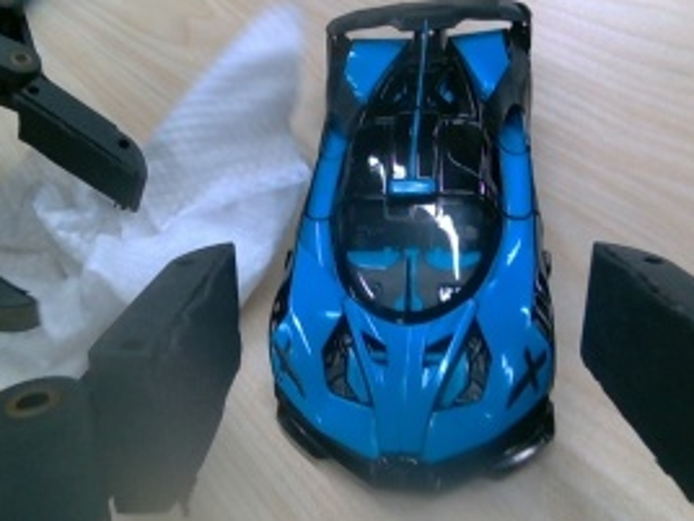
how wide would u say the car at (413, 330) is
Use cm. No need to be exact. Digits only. 6
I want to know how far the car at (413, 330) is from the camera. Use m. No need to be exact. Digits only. 0.13
